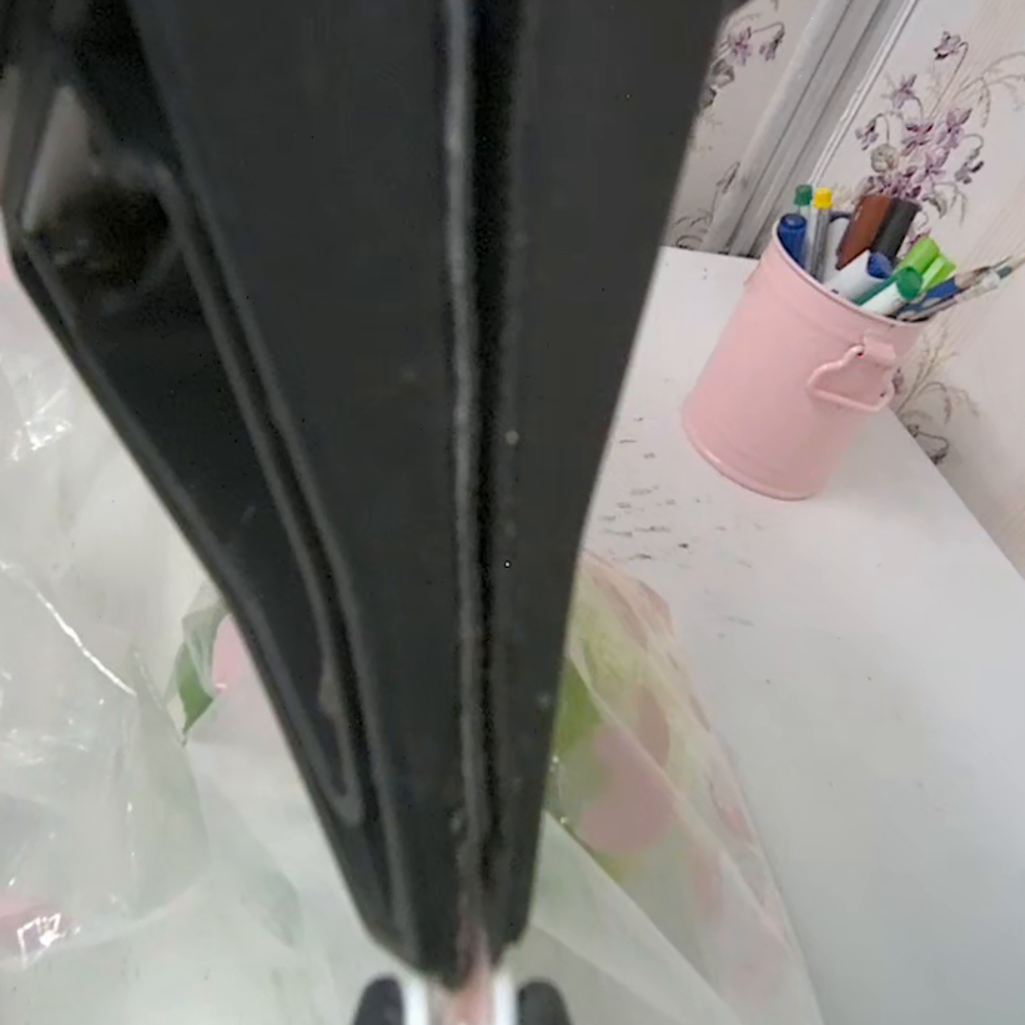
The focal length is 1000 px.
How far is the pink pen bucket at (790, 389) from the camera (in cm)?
52.4
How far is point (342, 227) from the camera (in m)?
0.067
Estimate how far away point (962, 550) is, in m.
0.584
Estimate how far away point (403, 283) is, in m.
0.070
